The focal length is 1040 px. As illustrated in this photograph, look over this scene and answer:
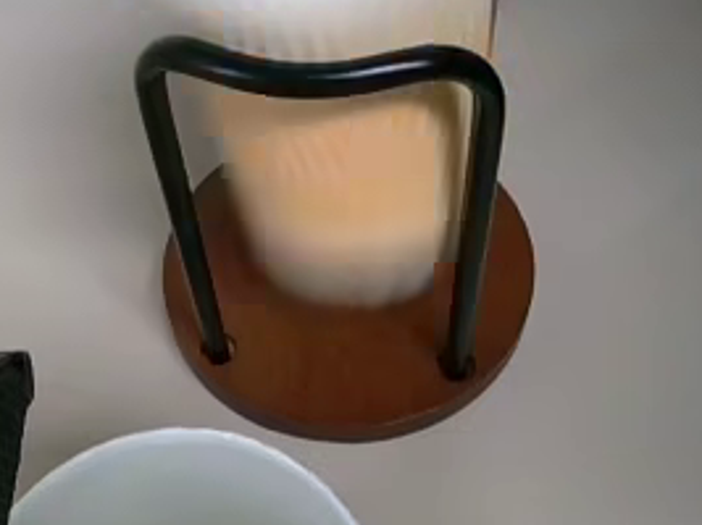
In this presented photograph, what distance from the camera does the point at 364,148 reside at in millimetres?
220

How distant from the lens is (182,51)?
0.607ft

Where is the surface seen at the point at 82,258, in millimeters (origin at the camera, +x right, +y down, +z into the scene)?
(-81, -1, 311)

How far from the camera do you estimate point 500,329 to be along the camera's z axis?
0.929ft

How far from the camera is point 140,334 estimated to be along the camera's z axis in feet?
0.971

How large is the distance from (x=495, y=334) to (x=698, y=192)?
83 mm

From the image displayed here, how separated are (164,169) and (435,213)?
0.216ft

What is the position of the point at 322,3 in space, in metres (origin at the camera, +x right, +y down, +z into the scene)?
(-0.005, -0.044, 0.181)

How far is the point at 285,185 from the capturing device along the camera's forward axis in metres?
0.235

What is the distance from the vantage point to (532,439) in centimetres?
27.4

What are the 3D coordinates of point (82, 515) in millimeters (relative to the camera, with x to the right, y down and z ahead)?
(-50, 47, 189)

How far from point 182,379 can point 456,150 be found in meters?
0.107

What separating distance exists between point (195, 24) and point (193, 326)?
0.114 metres

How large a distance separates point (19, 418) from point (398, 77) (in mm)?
105

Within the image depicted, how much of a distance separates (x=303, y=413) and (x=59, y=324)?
8.1 centimetres

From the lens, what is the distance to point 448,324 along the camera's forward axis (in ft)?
0.854

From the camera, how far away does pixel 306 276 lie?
10.82 inches

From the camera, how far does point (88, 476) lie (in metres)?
0.182
